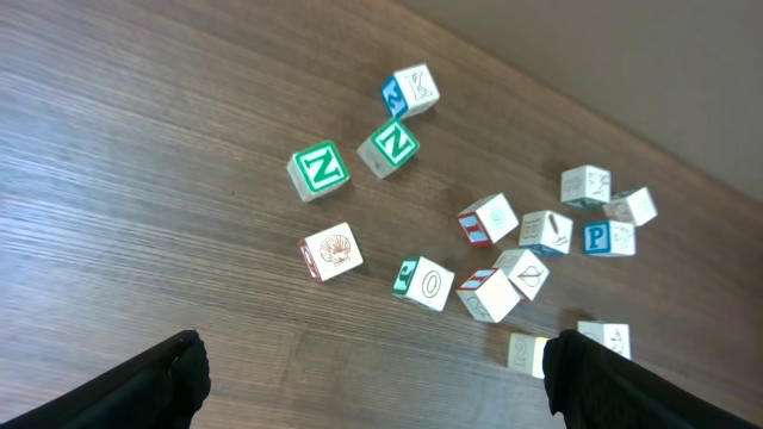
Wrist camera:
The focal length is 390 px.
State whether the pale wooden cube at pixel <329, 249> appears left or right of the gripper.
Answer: Should be left.
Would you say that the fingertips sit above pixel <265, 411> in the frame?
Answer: Yes.
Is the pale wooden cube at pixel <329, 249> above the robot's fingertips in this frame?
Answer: Yes.
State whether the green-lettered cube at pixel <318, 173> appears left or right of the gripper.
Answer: Should be left.
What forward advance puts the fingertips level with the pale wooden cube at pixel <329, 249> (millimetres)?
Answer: Still 143 millimetres.
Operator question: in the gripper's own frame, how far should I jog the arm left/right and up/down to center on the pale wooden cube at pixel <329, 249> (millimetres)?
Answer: It's 33 millimetres to the left and 57 millimetres down in the gripper's frame.
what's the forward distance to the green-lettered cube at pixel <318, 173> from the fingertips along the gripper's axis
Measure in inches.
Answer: Roughly 6.7 inches ahead of the tips.
